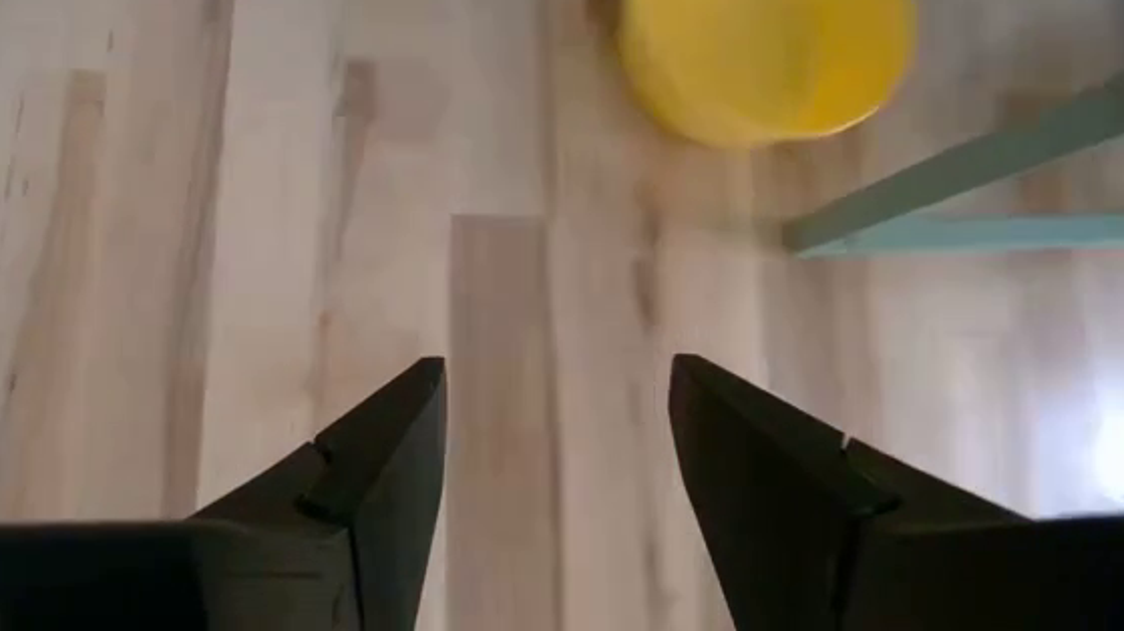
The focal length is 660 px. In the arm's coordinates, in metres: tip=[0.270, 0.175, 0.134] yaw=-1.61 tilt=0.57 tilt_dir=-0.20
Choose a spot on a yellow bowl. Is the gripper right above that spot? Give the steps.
Yellow bowl: pixel (767, 35)
Spot straight below the gripper: (494, 395)
Error right in the image ≈ 0.123 m
Error up in the image ≈ 0.162 m
Image right, in the arm's axes = (cos(yaw), sin(yaw)) = (cos(-1.61), sin(-1.61)) = (-0.039, -0.999)
Image up, in the arm's axes = (-sin(yaw), cos(yaw)) = (0.999, -0.039)
Move = error right × image right + error up × image up = 0.123 × (-0.039, -0.999) + 0.162 × (0.999, -0.039) = (0.157, -0.129) m
Goal = tip + move = (0.270, 0.175) + (0.157, -0.129) = (0.427, 0.046) m
Distance to move = √(0.157² + (-0.129)²) = 0.203 m
Lined up (within 0.02 m)? 0.203 ≥ 0.02, so no
